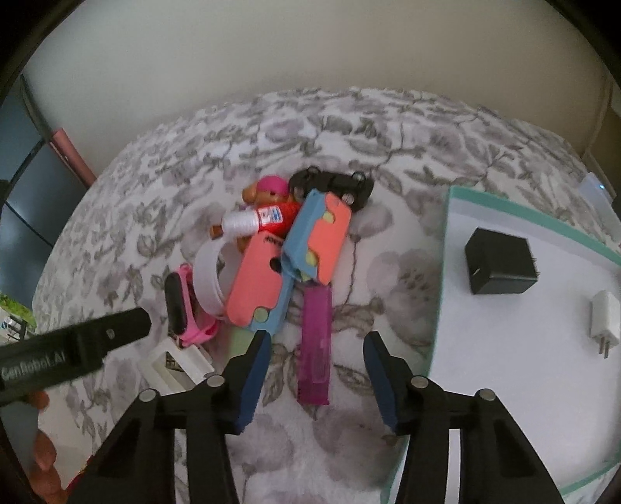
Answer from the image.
Facing the lens head-on, would the black charger cube @ (501, 264) be off to your left or right? left
A hand sweeping in sideways from the left side of the frame would come level with which one first, the translucent purple lighter or the black charger cube @ (501, 264)? the translucent purple lighter
